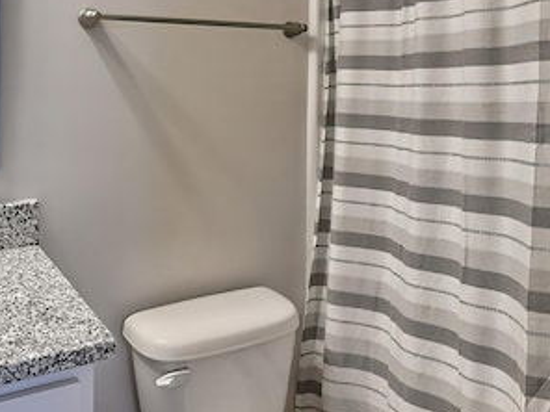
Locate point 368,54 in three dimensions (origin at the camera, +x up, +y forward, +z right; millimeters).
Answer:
(413, 1517, 250)

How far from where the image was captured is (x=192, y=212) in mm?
1559

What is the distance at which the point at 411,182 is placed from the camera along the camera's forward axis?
1.42 metres

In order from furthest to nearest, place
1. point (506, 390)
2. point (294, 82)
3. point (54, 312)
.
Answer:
point (294, 82)
point (506, 390)
point (54, 312)

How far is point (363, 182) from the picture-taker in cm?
157

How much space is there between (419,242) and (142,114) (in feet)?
2.48

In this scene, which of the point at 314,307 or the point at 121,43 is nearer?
the point at 121,43

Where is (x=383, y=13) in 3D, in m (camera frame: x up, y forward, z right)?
(0.51, 1.47, 0.28)

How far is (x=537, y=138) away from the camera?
1131mm

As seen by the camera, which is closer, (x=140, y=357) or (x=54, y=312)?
(x=54, y=312)

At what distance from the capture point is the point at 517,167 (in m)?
1.19

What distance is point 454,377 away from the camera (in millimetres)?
1395

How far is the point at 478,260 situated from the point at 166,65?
88 centimetres

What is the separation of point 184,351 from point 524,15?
103 centimetres

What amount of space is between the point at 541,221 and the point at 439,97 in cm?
36

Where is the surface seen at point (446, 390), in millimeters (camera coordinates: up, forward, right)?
(-417, 1418, 390)

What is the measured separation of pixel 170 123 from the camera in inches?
57.9

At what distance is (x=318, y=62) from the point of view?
1.68 m

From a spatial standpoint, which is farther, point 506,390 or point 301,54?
point 301,54

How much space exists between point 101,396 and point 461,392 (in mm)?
869

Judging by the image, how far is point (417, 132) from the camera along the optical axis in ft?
4.55

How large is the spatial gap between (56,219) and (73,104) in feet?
0.93

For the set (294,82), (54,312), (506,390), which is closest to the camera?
(54,312)
